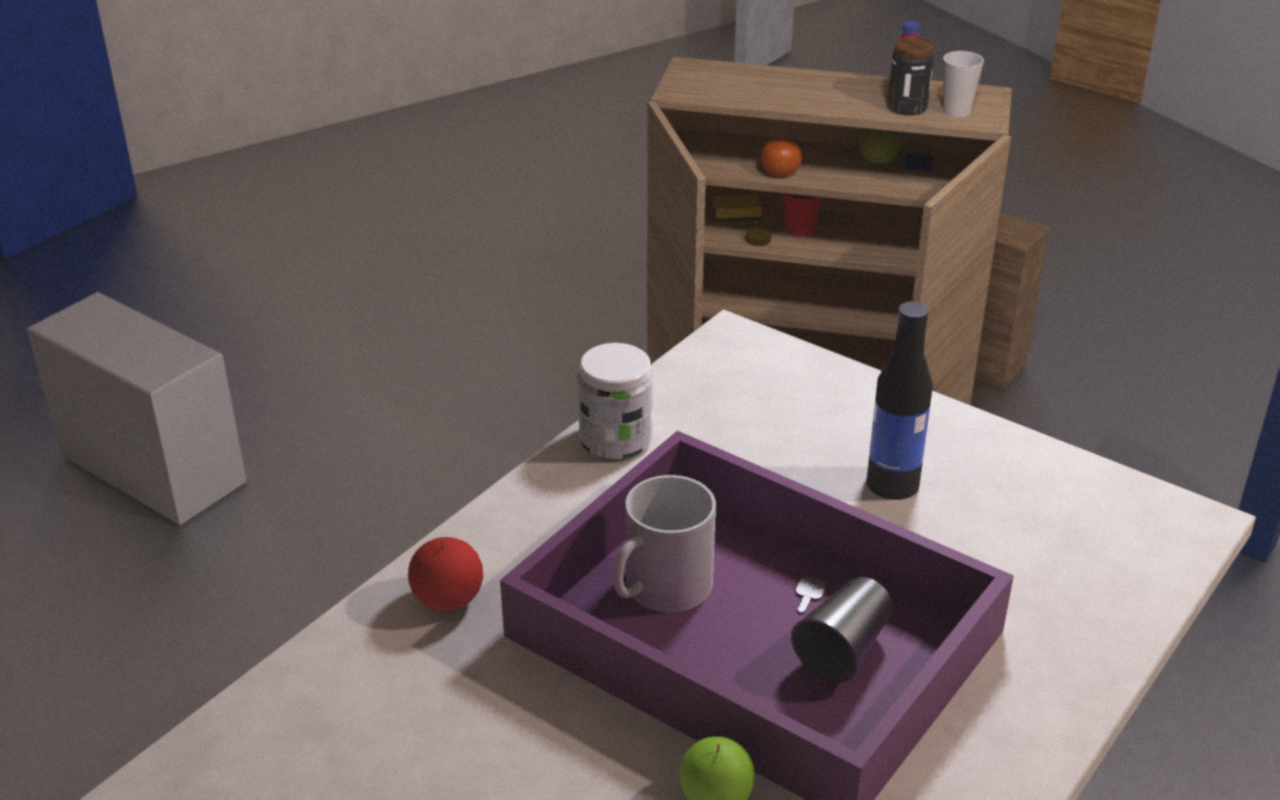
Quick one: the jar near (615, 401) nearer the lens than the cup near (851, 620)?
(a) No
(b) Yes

(a) No

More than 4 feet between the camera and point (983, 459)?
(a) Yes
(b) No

(a) Yes

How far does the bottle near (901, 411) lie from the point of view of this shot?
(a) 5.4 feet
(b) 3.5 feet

(a) 5.4 feet

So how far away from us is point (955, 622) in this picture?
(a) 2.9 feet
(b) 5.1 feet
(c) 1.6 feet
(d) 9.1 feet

(b) 5.1 feet

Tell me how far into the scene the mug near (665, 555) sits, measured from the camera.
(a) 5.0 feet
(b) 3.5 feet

(a) 5.0 feet

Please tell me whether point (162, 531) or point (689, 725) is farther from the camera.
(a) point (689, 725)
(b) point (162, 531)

(b) point (162, 531)

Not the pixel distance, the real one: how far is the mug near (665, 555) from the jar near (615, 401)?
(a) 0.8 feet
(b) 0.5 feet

(a) 0.8 feet

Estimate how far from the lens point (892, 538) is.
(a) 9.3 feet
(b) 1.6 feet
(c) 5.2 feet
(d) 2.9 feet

(c) 5.2 feet

